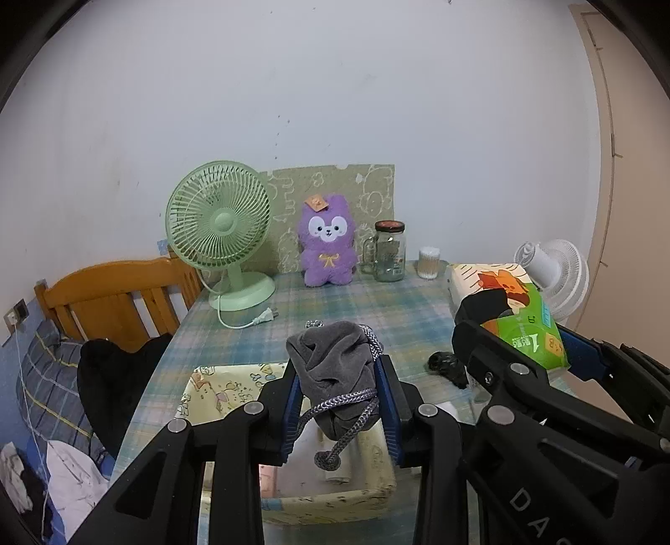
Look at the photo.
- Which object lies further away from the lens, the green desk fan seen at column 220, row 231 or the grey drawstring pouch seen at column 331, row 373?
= green desk fan
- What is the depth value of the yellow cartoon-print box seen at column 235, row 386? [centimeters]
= 26.7
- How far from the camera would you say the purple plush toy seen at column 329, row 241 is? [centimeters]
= 58.8
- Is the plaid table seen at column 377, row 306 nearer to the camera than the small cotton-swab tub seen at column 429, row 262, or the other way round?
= plaid table
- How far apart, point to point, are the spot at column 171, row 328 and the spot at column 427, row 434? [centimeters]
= 87.5
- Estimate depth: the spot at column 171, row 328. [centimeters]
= 72.0
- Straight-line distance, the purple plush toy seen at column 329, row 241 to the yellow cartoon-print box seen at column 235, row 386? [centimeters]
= 40.5
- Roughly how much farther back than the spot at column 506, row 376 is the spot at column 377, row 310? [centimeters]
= 46.2
